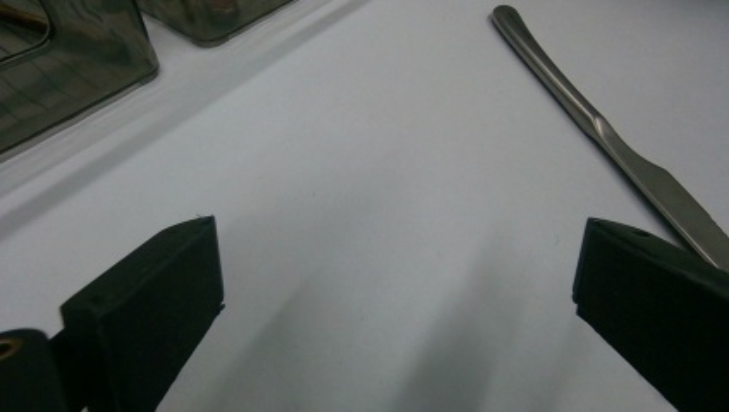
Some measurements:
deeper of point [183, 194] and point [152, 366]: point [183, 194]
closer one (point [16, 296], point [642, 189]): point [16, 296]
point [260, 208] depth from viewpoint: 13.9cm
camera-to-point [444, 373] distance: 11.1cm
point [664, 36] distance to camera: 24.0cm
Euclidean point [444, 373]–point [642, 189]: 11.7cm
